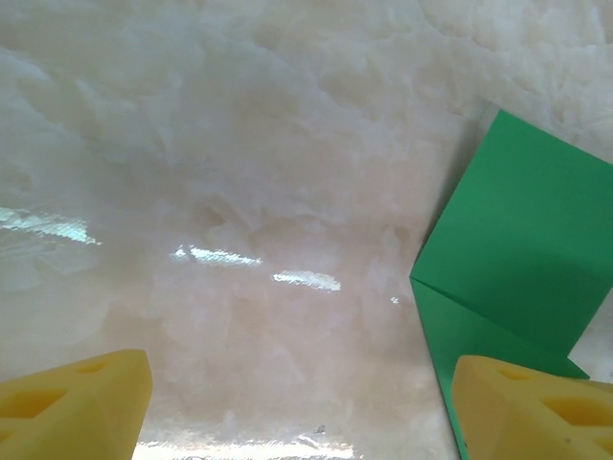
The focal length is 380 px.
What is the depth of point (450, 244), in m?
0.189
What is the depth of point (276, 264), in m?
0.165
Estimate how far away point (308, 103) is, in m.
0.170
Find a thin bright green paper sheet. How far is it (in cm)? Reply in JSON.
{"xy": [511, 275], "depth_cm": 18.3}
